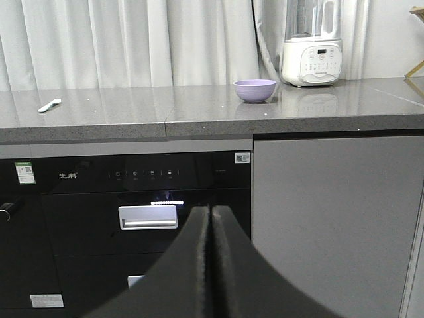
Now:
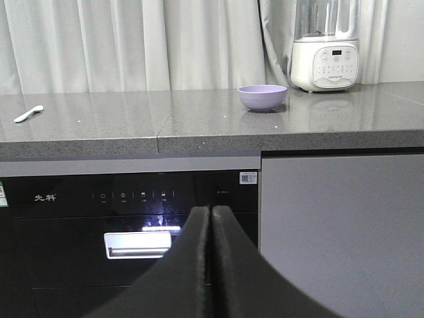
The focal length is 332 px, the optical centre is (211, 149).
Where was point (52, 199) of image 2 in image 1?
[73, 176]
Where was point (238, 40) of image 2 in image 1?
[234, 41]
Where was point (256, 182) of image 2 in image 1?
[249, 161]
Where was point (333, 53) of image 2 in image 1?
[318, 51]
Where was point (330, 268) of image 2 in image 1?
[314, 237]
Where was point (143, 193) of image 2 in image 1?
[152, 172]
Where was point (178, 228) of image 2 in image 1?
[182, 203]
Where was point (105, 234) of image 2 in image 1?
[119, 208]
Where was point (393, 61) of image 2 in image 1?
[374, 60]
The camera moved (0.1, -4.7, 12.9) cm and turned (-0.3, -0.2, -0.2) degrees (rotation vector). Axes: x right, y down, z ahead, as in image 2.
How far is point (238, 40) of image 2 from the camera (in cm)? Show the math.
Same point in image 1: (234, 41)
Lens distortion: small
Corrected for the turn = (234, 41) rotated by (0.3, 0.2, 0.2) degrees = (236, 39)
Shift in x = 236 - 238 = -2 px, too small to triangulate
Estimated depth ~ 128.0 cm
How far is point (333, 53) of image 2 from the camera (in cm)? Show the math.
Same point in image 1: (318, 51)
Lens distortion: small
Corrected for the turn = (318, 51) rotated by (0.3, 0.2, 0.2) degrees = (320, 49)
Shift in x = 320 - 333 = -13 px
Pixels from centre = 320 - 211 = 109 px
Depth = (focal length * move right - pixels from centre * move ahead) / shift = (332 * 0.1 - 109 * 12.9) / (-13) = (33.2 - 1406.1) / (-13) = -1372.9 / (-13) = 105.6 cm
